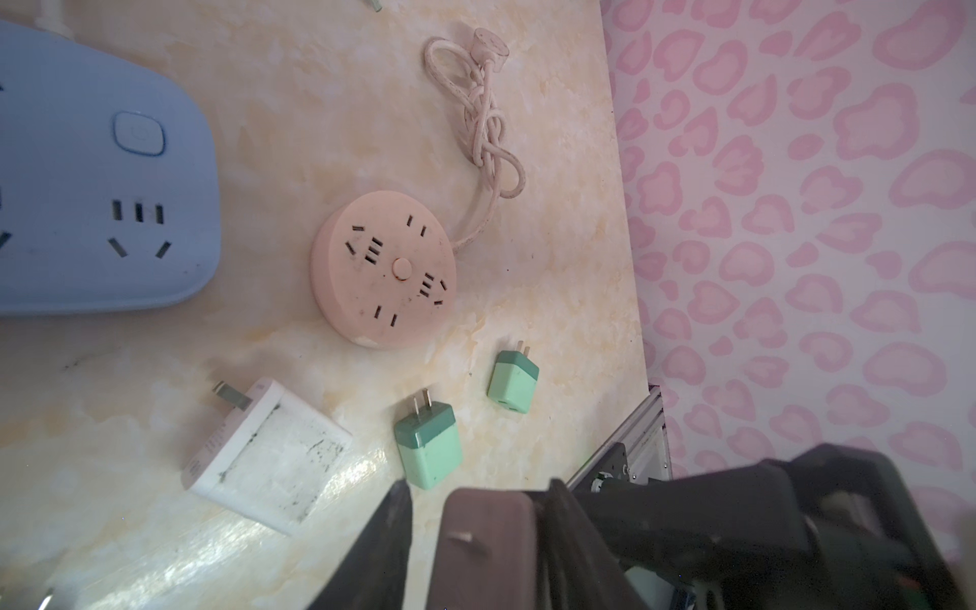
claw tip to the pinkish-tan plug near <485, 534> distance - 0.023 meters
